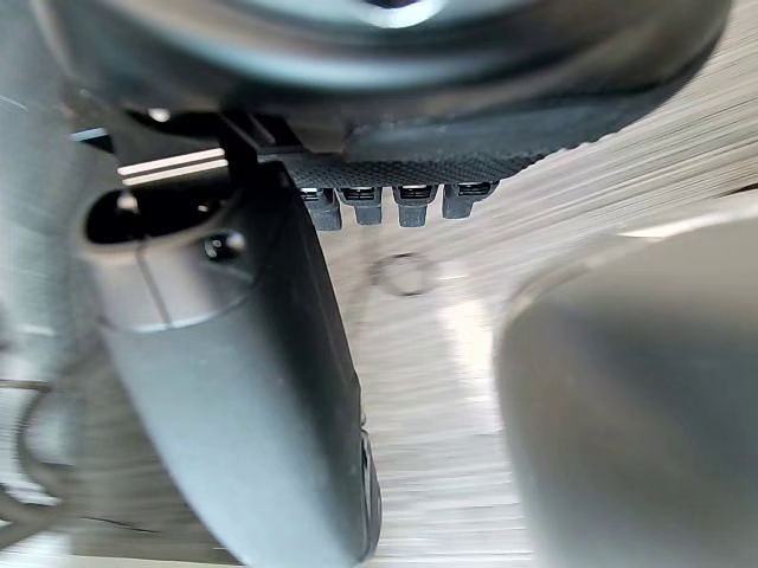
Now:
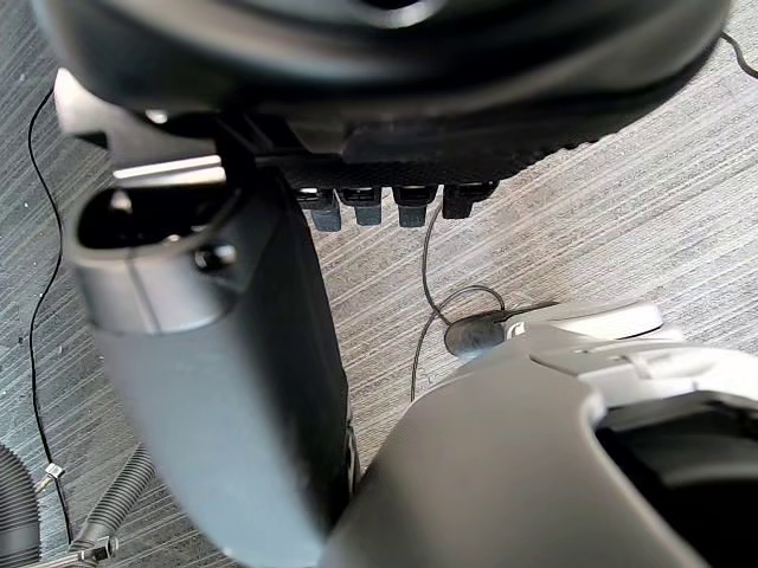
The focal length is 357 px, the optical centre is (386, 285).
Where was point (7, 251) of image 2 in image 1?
[49, 160]
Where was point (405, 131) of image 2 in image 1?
on the gripper
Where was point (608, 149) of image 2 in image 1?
hidden
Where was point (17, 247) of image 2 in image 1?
[56, 158]
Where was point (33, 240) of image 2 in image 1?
[69, 154]
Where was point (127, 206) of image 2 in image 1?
on the gripper
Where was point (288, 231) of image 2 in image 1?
on the gripper
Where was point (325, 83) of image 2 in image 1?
on the gripper
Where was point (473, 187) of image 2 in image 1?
on the gripper
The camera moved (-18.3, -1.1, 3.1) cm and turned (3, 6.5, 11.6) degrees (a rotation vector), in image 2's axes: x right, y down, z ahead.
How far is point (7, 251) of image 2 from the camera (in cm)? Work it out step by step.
In image 1: (49, 160)
Lens distortion: small
With the camera's turn undone = (49, 160) rotated by (-3, -6.5, -11.6) degrees = (-51, 248)
Disparity in x = -51 − 7 = -58 px
Pixels from centre = -51 − 386 = -437 px
Depth = (focal length × move right − pixels from centre × move ahead) ÷ disparity = (357 × (-18.3) − (-437) × 3.1) ÷ (-58) = (-6533.1 − (-1354.7)) ÷ (-58) = -5178.4 ÷ (-58) = 89.3 cm
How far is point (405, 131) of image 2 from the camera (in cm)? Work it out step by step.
In image 1: it moves with the camera, so can't triangulate
Depth ≈ 5.1 cm
